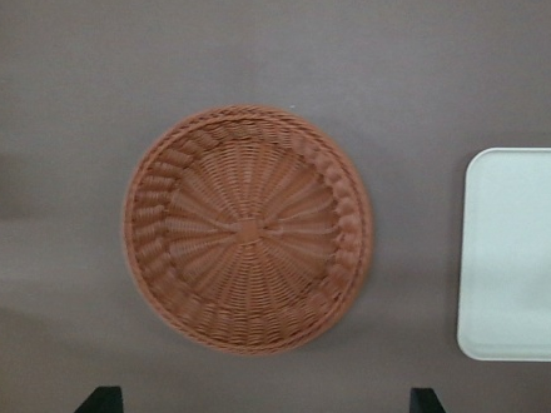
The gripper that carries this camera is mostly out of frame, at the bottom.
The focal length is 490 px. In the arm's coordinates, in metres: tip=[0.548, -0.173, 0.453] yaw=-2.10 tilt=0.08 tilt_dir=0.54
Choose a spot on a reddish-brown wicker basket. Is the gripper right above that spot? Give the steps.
Reddish-brown wicker basket: pixel (249, 229)
Going straight down, the gripper lands at: (320, 236)
Offset right in the image ≈ -0.087 m
Offset up in the image ≈ 0.010 m
Image right, in the arm's axes = (cos(yaw), sin(yaw)) = (cos(-2.10), sin(-2.10)) = (-0.505, -0.863)
Image up, in the arm's axes = (-sin(yaw), cos(yaw)) = (0.863, -0.505)
Move = offset right * image right + offset up * image up = -0.087 * (-0.505, -0.863) + 0.010 * (0.863, -0.505) = (0.053, 0.070) m
New position = tip + move = (0.548, -0.173) + (0.053, 0.070) = (0.601, -0.103) m
Length of the move = sqrt(0.053^2 + 0.070^2) = 0.088 m
Lined up (within 0.02 m)? 0.088 >= 0.02, so no
